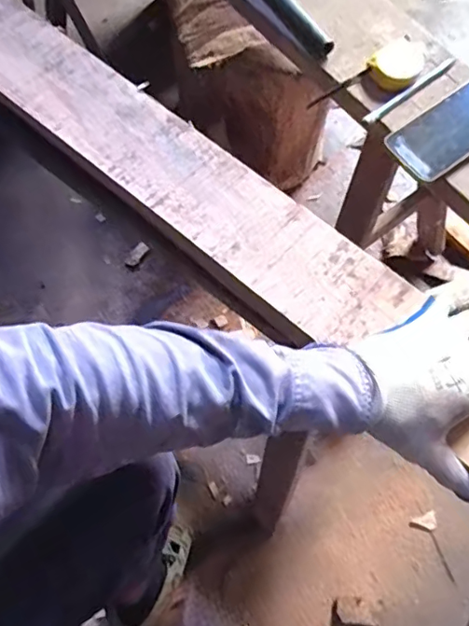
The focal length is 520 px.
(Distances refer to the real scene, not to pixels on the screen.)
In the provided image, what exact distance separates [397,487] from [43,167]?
93.4 centimetres

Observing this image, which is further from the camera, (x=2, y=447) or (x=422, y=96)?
(x=422, y=96)

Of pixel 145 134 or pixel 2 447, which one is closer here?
pixel 2 447

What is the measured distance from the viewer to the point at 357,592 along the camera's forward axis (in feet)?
2.718

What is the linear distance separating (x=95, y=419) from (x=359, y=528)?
0.688m

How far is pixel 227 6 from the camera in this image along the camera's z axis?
0.899m

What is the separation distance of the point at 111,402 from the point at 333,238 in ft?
0.915

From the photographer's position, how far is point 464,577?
0.834m

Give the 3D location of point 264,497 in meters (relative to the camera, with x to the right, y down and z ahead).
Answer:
(0.045, 0.277, 0.787)

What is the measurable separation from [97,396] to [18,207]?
94.6cm

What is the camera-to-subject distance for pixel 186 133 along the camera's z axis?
0.547 metres

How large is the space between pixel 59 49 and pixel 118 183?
0.647 feet

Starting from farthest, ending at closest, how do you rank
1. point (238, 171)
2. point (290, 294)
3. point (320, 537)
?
1. point (320, 537)
2. point (238, 171)
3. point (290, 294)

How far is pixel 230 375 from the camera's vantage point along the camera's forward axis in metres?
0.342

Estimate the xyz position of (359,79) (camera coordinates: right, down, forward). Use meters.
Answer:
(0.152, -0.283, 0.631)

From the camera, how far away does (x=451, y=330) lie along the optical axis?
0.439 metres

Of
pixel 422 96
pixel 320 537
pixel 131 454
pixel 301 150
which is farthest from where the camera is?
pixel 301 150

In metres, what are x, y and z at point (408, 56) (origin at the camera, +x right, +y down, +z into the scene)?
(0.214, -0.315, 0.638)

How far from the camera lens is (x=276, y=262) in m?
0.481

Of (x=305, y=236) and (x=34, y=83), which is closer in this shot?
(x=305, y=236)

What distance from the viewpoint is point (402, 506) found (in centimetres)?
88.1

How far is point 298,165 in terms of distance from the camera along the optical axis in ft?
3.455
